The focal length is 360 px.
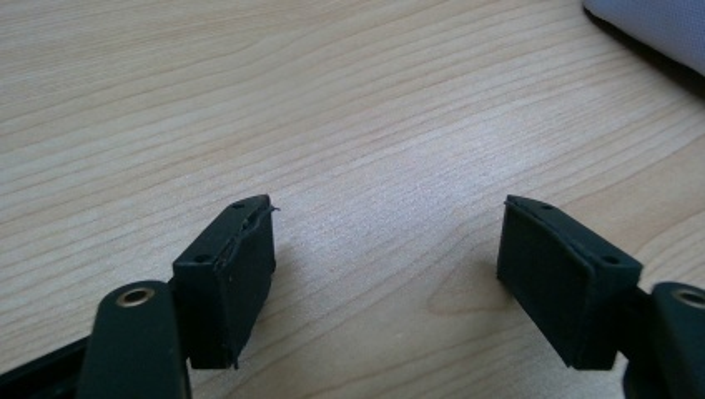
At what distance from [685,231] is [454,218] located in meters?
0.07

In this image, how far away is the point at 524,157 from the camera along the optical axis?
12.8 centimetres

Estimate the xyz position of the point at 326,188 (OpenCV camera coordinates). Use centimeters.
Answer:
(-0.9, -0.4, 12.2)

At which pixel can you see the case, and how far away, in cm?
(657, 29), 14.4 cm

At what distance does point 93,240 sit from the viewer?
0.11 metres

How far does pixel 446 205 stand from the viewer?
0.391 ft

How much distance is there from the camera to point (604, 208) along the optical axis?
11.9cm

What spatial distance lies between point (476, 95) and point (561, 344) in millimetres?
100

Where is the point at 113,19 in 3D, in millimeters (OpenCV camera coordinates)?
(-111, -84, 166)

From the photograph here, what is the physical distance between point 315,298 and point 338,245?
0.02 metres

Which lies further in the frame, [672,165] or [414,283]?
[672,165]

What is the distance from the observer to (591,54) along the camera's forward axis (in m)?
0.15

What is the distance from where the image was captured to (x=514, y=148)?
0.13 m

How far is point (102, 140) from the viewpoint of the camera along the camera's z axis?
13.1 cm

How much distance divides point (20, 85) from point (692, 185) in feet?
0.83

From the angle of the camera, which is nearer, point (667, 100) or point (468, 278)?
point (468, 278)

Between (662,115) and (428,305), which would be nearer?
(428,305)

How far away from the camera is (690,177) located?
12.5 cm
